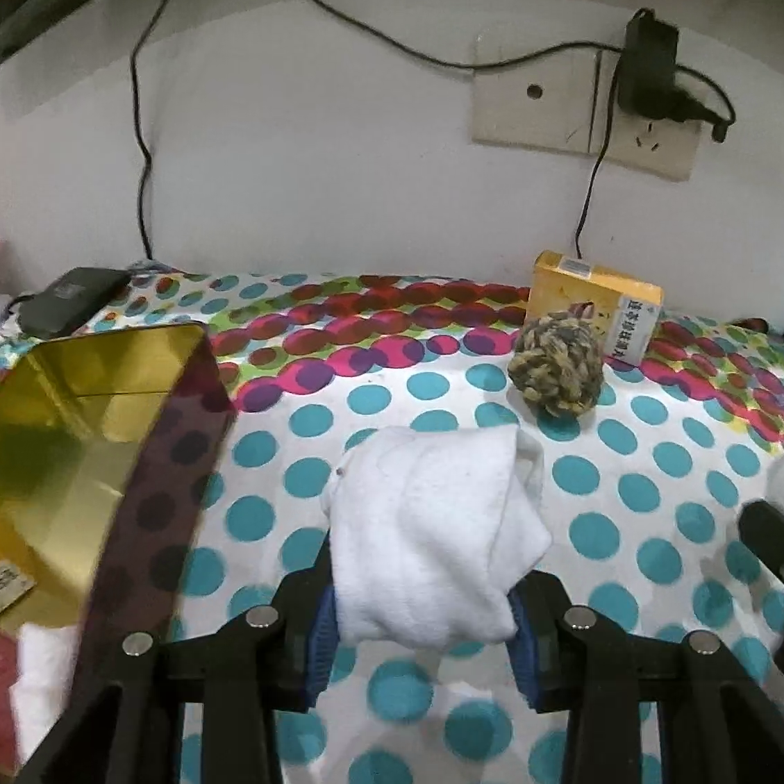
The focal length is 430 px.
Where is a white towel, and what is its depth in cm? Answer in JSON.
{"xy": [436, 526], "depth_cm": 8.7}
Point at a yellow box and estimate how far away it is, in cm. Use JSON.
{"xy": [621, 306], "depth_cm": 24.0}
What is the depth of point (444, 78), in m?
0.224
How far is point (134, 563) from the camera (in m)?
0.123
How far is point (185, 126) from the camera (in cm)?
25.3
